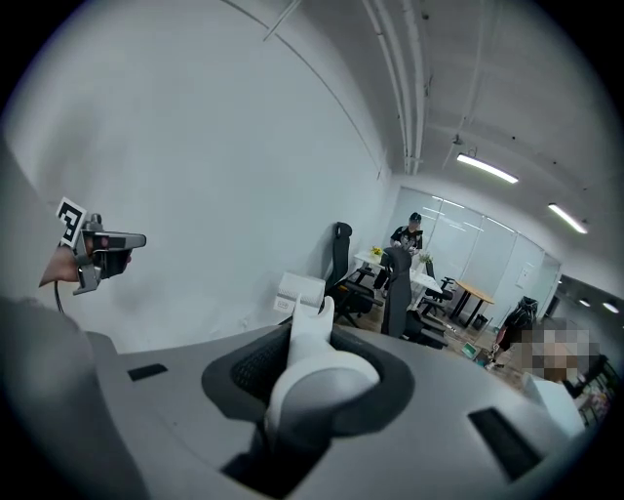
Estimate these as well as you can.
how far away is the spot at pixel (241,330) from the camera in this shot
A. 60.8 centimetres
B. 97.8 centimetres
B.
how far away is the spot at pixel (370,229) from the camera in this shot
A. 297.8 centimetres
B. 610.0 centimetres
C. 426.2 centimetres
A.
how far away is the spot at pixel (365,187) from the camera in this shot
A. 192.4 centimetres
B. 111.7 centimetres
A.
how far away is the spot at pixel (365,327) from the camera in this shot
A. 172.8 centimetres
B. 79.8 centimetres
A.
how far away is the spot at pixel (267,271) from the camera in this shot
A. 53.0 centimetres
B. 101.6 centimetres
B.
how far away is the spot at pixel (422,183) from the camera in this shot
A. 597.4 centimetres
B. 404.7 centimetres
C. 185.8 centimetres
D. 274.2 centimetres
D.
